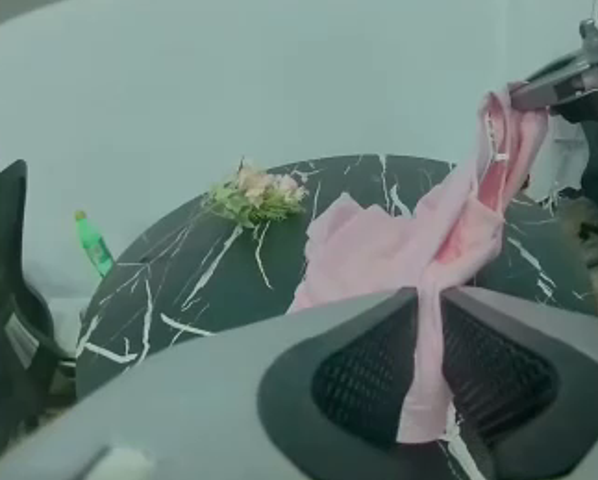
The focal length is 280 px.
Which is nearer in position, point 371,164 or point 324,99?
point 371,164

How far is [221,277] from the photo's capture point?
1.548 ft

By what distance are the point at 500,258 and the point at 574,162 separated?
159.3 cm

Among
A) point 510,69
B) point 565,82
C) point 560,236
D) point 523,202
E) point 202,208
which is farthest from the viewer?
point 510,69

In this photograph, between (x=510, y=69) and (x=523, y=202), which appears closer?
(x=523, y=202)

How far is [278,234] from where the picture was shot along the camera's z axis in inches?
20.94

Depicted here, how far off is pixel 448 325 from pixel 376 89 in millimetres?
1057

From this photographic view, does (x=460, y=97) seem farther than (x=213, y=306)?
Yes

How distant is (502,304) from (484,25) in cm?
135.7

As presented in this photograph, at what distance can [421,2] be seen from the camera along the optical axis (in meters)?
0.742

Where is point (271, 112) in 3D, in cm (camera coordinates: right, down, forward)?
(-12.0, -43.5, 96.3)

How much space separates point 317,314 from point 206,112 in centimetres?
101.2

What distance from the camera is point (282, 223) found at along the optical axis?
0.559 m

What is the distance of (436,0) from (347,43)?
42.7 cm

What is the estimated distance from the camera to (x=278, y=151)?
1045mm

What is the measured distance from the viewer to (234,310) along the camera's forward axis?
41.1 cm

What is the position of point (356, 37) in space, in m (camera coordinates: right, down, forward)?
(0.153, -0.710, 0.826)

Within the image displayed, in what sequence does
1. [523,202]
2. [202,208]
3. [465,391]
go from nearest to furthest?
[465,391]
[523,202]
[202,208]

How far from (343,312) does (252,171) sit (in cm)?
48.2

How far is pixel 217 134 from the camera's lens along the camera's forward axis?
992mm

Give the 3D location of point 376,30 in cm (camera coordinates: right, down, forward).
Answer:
(22.7, -75.2, 81.1)

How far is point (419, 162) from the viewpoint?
2.142 feet

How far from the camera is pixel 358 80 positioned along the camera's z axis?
0.916 m
